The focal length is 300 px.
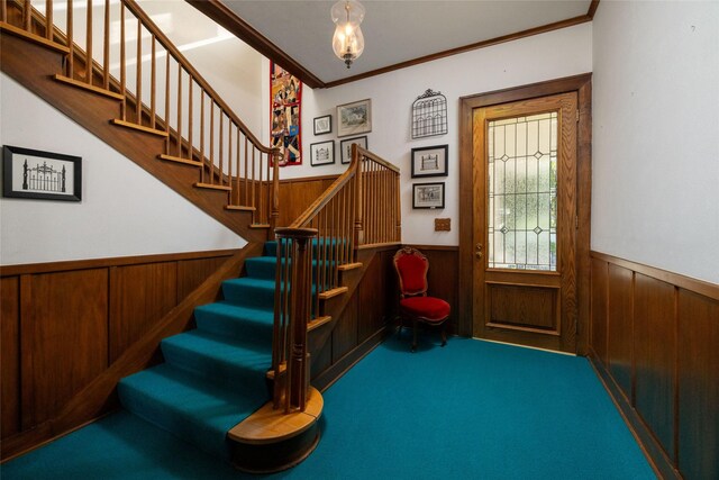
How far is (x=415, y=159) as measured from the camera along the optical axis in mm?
3568

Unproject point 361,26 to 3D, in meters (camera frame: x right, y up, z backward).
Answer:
(0.02, 2.19, -3.07)

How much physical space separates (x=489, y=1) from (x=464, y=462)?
3560 millimetres

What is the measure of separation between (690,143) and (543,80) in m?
2.14

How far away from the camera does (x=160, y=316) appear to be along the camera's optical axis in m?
2.27

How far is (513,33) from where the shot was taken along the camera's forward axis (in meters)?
3.09

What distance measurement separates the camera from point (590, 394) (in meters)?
2.20

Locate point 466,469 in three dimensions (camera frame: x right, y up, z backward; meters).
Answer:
(0.54, -1.15, -1.50)

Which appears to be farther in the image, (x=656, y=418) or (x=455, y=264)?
(x=455, y=264)

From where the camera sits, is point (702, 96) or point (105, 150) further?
point (105, 150)

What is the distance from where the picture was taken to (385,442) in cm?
170

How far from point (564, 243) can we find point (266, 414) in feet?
9.75

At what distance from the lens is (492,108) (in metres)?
3.21

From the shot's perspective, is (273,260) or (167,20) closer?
(273,260)

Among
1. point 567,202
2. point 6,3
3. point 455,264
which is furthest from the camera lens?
point 455,264

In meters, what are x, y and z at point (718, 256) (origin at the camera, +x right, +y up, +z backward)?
(1.27, -0.06, -1.06)

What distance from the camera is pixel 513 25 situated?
298 centimetres

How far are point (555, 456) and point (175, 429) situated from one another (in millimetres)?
2107

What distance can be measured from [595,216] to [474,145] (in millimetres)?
1327

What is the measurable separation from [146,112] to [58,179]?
3.89ft

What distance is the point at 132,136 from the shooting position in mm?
2113

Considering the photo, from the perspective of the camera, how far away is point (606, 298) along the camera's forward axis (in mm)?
2322

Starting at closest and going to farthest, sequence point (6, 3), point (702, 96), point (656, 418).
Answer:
point (702, 96) < point (656, 418) < point (6, 3)
